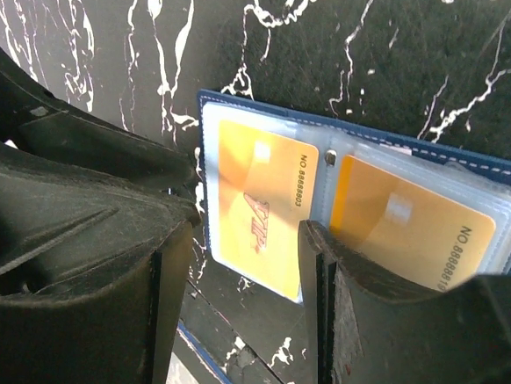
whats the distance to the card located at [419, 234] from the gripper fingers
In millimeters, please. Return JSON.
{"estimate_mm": 70}
